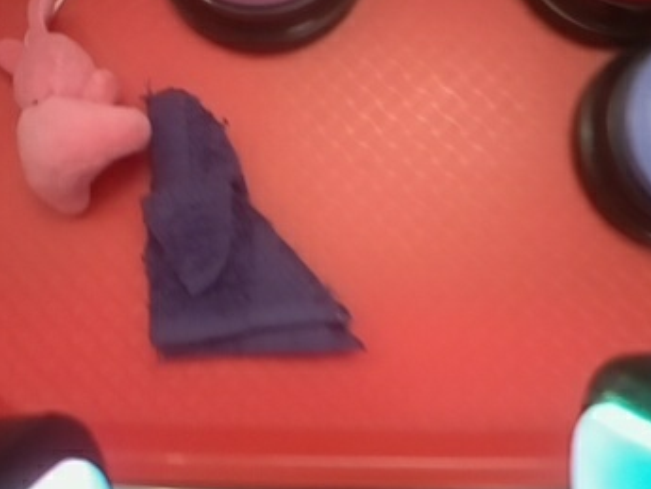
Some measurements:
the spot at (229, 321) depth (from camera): 231 mm
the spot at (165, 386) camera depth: 243 mm
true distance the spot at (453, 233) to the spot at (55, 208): 155 mm
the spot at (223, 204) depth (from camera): 220 mm
